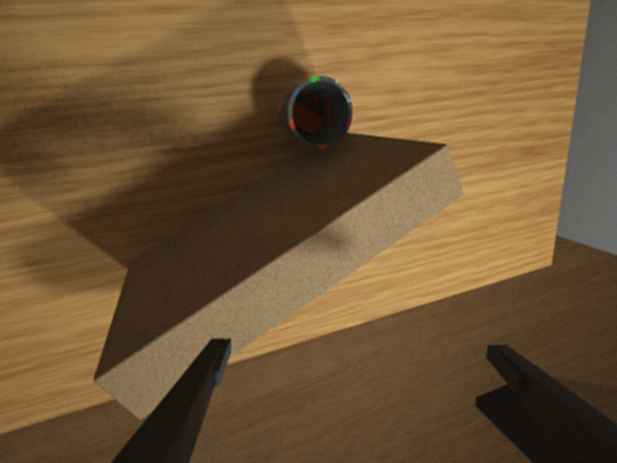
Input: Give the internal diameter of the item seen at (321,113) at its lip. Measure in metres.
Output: 0.050 meters
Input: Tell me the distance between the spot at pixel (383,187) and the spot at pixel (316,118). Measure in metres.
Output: 0.169 meters
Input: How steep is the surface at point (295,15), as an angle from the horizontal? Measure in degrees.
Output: 0°
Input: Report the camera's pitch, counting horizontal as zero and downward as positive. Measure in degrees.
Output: 64°
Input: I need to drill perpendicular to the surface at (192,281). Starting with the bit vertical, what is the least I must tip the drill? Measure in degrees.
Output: 90°
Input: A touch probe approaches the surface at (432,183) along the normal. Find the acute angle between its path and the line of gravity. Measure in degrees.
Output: 0°
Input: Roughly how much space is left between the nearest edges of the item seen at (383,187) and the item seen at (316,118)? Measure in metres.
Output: 0.007 meters
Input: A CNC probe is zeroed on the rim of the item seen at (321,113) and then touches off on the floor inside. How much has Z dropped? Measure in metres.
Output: 0.059 meters
